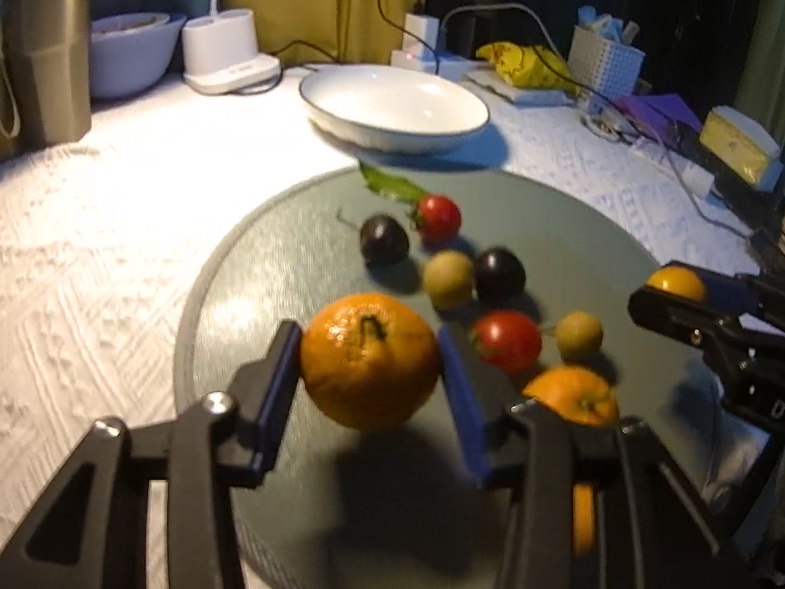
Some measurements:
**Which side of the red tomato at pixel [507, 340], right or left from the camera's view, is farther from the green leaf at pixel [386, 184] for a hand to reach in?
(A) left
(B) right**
B

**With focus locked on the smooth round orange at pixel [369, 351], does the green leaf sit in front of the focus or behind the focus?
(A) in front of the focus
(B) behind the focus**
B

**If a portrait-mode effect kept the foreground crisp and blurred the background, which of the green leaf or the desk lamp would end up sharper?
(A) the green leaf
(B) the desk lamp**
A

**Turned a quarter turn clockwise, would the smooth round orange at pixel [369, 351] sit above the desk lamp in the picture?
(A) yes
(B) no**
B

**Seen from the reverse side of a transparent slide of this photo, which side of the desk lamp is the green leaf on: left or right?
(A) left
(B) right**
A

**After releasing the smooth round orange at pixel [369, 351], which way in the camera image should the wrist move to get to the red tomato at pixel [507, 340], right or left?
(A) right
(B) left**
A

